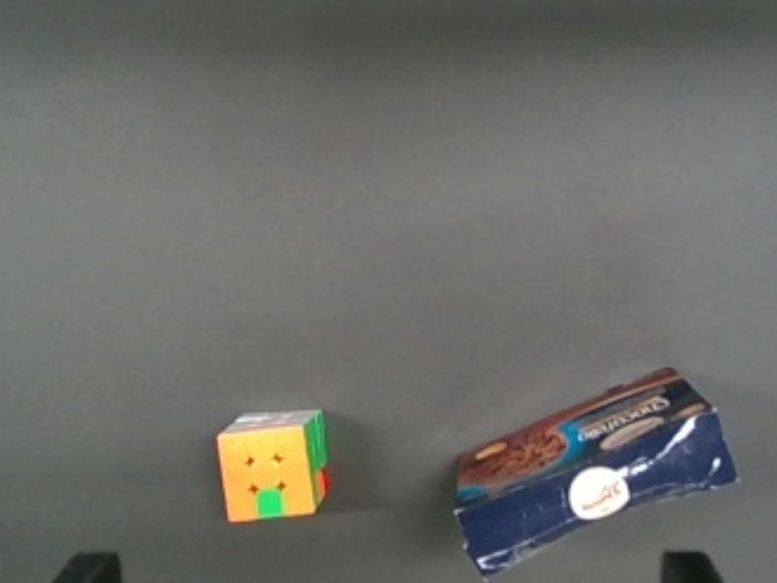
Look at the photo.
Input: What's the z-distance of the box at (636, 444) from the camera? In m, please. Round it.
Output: 0.53
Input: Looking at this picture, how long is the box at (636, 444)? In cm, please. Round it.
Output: 16
